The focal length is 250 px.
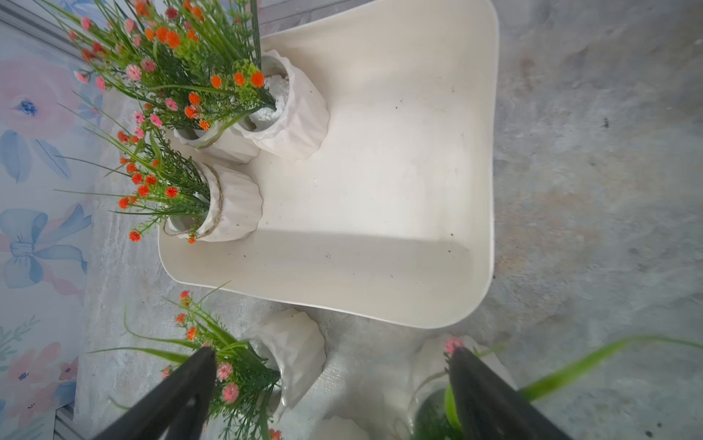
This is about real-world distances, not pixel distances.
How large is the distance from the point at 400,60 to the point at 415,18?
0.114 ft

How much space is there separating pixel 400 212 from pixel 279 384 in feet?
0.656

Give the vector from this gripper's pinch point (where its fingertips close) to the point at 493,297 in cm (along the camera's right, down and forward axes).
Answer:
(14.1, 1.4, 12.7)

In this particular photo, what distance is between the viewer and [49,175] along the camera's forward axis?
563 mm

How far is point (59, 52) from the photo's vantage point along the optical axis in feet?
1.486

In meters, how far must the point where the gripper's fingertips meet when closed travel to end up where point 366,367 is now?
0.216

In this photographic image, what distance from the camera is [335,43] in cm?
26.5

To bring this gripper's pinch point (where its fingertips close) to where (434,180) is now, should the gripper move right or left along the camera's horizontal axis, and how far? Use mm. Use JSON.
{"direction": "right", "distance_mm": 93}

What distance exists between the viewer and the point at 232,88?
21.9 cm

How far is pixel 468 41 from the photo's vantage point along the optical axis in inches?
8.59

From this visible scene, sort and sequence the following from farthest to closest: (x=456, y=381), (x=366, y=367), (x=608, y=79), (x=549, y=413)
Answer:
(x=366, y=367) > (x=549, y=413) > (x=608, y=79) > (x=456, y=381)

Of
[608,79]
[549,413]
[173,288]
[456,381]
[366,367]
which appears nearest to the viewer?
[456,381]

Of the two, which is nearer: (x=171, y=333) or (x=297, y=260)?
(x=297, y=260)

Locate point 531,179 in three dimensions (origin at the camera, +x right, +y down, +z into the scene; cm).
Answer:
(16.2, -3.1, 20.4)

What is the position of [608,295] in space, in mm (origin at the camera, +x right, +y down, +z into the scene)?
(206, 53, 187)

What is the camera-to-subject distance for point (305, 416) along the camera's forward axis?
32.3 centimetres

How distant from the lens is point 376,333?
0.273 meters

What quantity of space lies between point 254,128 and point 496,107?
0.236 meters

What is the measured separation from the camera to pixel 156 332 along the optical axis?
47.5 cm

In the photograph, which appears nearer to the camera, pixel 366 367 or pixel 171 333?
pixel 366 367

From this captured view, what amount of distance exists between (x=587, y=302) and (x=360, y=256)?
7.50 inches

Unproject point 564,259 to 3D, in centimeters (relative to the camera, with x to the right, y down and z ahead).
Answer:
(18.3, 2.9, 19.7)

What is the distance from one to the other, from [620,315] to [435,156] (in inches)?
7.00

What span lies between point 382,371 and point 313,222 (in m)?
0.175

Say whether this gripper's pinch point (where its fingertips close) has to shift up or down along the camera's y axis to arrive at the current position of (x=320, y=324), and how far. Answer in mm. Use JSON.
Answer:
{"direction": "down", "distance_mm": 69}

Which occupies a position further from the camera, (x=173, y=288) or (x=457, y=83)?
(x=173, y=288)

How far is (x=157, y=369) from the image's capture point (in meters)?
0.479
